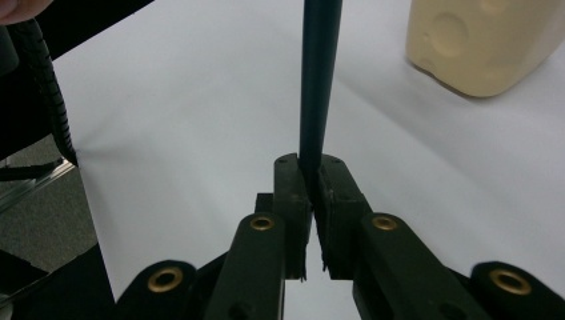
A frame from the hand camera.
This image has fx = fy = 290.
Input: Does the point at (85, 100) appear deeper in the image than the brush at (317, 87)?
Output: Yes.
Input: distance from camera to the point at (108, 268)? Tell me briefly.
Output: I'd say 8.3 inches.
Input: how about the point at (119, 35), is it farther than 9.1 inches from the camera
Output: Yes.
